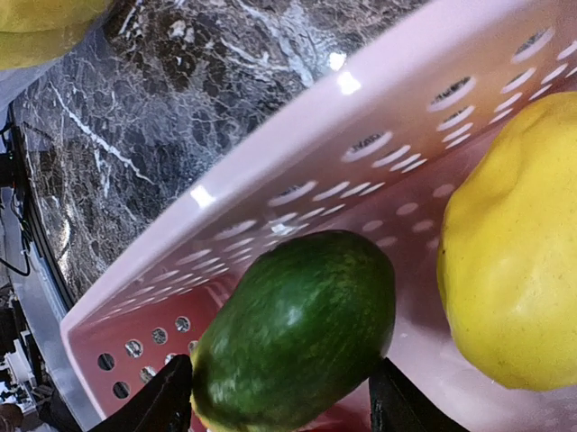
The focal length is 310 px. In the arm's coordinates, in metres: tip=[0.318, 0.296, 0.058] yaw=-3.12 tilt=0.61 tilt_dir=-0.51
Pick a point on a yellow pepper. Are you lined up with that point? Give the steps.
Yellow pepper: at (509, 261)
Where the gripper would land if lowered straight down: (281, 373)
Gap right in the image ≈ 0.057 m
Gap up in the image ≈ 0.051 m
Image right, in the arm's axes = (cos(yaw), sin(yaw)) = (cos(-3.12), sin(-3.12)) = (-1.000, -0.022)
Image up, in the arm's axes = (-sin(yaw), cos(yaw)) = (0.022, -1.000)
Move = gap right × image right + gap up × image up = 0.057 × (-1.000, -0.022) + 0.051 × (0.022, -1.000) = (-0.056, -0.052) m
Goal = tip + move = (0.318, 0.296) + (-0.056, -0.052) = (0.262, 0.244) m
Length of the move = √((-0.056)² + (-0.052)²) = 0.076 m
Lined up (within 0.02 m)? 0.076 ≥ 0.02, so no
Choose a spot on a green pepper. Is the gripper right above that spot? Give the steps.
Green pepper: at (297, 328)
Where the gripper would land if lowered straight down: (281, 373)
Gap right in the image ≈ 0.014 m
Gap up in the image ≈ 0.029 m
Image right, in the arm's axes = (cos(yaw), sin(yaw)) = (cos(-3.12), sin(-3.12)) = (-1.000, -0.022)
Image up, in the arm's axes = (-sin(yaw), cos(yaw)) = (0.022, -1.000)
Move = gap right × image right + gap up × image up = 0.014 × (-1.000, -0.022) + 0.029 × (0.022, -1.000) = (-0.013, -0.029) m
Goal = tip + move = (0.318, 0.296) + (-0.013, -0.029) = (0.305, 0.267) m
Length of the move = √((-0.013)² + (-0.029)²) = 0.032 m
Lined up (within 0.02 m)? 0.032 ≥ 0.02, so no
